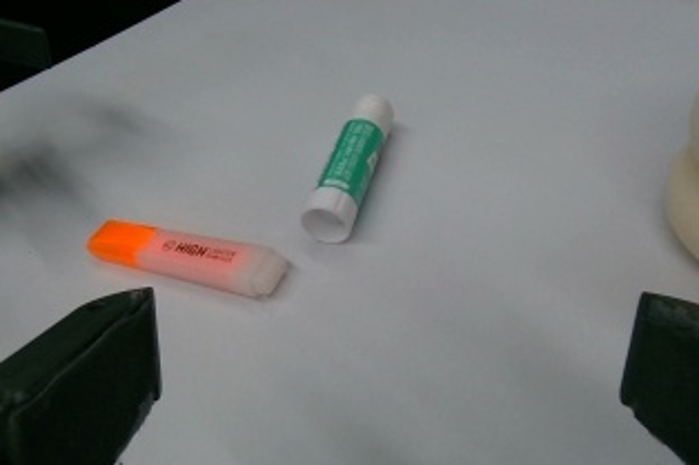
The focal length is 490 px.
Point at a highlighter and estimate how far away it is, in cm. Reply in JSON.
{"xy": [237, 268], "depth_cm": 22.4}
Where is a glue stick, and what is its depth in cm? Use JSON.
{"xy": [335, 201], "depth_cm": 22.7}
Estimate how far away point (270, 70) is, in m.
0.388
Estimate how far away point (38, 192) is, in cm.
34.2
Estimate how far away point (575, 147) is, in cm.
24.8
